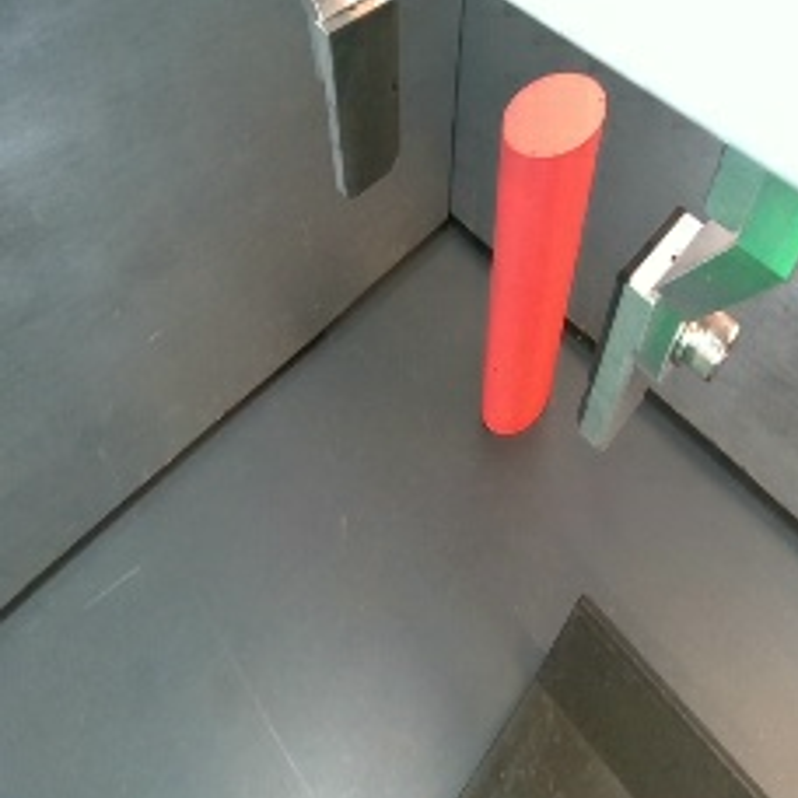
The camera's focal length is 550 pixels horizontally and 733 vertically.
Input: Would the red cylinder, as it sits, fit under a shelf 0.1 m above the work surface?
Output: no
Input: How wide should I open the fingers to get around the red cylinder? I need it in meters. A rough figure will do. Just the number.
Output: 0.04
